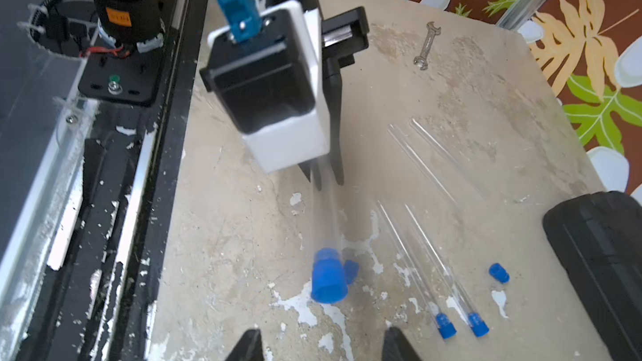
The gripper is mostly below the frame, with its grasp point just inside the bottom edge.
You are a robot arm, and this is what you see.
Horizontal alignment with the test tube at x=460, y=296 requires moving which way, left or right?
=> right
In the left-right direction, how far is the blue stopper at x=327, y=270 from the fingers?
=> right by 0.2 cm
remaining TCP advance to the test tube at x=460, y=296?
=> 19.2 cm
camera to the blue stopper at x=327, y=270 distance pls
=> 13.7 cm
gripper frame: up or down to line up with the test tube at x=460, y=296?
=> down
